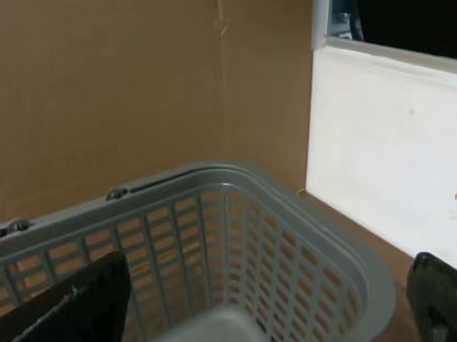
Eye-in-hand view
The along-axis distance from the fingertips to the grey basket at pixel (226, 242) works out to 31.4 cm.
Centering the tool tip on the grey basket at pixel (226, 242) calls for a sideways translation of 5.6 cm to the left.
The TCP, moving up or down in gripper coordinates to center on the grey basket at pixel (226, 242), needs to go 26.5 cm down.
